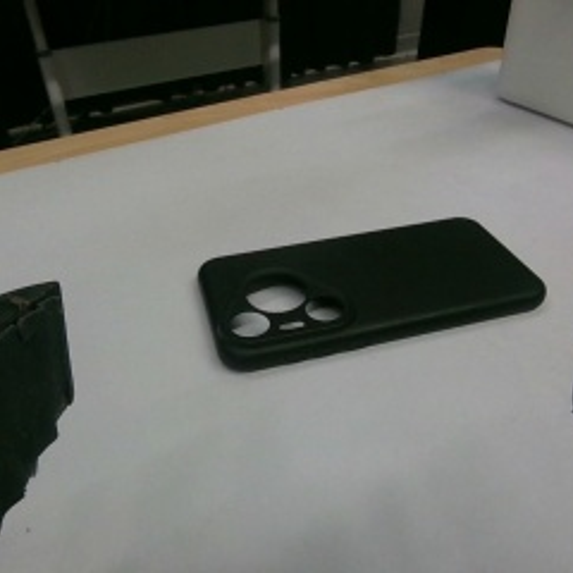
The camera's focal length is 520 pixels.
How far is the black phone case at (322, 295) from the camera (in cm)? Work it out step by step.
True size ≈ 16.1 cm
Opposite edges: (211, 318), (516, 257)
Apparent size = √((516 - 211)² + (318 - 257)²) = 311 px
Depth = focal length × true size / apparent size = 520 × 16.1 / 311 = 26.9 cm
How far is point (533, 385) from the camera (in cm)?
21.7
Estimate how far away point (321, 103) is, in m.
0.484
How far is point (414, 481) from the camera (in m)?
0.184
